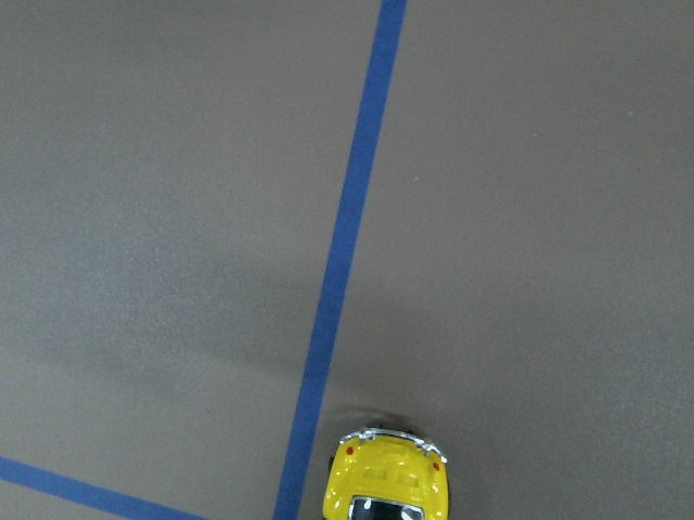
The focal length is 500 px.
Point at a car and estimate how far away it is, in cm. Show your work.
Pixel: (388, 476)
Edges: (330, 473), (446, 473)
Apparent span = 446 - 330 = 116 px
Physical span ≈ 4.4 cm
Depth = focal length · physical span / apparent span = 500 · 4.4 / 116 = 19.0 cm
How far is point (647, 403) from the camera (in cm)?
19.4
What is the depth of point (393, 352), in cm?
20.5
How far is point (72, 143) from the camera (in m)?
0.22
